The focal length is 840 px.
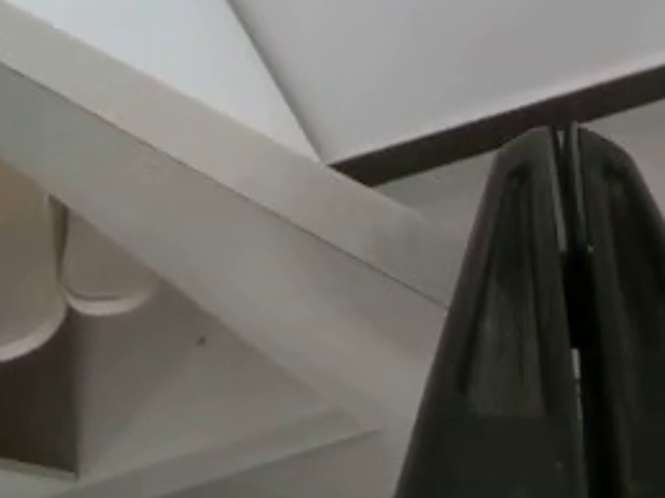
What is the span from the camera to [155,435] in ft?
2.932

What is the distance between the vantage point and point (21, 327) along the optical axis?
683 mm

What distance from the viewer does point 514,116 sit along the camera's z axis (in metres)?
0.923

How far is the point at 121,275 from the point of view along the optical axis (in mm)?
677

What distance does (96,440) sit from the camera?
909 millimetres

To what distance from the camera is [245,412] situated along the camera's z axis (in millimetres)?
870

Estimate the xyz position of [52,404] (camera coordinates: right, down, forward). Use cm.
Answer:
(-26.8, 15.2, 90.8)

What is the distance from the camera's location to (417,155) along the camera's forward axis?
96.0cm

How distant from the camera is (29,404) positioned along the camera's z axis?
2.926ft

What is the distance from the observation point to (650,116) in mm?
924
